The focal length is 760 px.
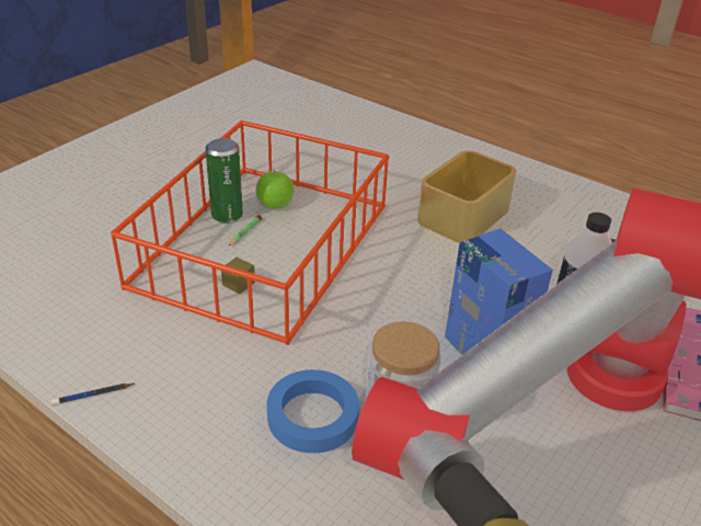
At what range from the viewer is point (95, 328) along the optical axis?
1.034 m

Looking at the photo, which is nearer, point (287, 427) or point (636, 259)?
point (636, 259)

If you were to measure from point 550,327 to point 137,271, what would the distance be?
2.115 ft

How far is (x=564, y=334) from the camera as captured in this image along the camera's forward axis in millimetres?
724

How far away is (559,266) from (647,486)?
1.310 ft

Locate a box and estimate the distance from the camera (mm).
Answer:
[492,286], 915 mm

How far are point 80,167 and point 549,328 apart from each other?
38.06 inches

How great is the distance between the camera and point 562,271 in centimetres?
105.3

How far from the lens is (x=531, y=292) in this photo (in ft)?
3.000

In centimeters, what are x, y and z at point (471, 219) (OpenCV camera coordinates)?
(18.9, -6.8, 119.5)

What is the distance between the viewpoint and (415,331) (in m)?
0.883

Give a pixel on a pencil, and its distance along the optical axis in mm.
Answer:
(90, 393), 932 mm

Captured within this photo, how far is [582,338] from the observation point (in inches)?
28.62

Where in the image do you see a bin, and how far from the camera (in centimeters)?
(467, 185), 134.1 centimeters

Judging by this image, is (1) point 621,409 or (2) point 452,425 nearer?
(2) point 452,425

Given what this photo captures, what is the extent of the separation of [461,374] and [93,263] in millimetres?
657

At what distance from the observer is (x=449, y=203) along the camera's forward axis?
3.923ft

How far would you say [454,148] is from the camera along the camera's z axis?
146.8 centimetres

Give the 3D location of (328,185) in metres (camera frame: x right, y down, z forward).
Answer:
(-0.040, -0.138, 1.346)
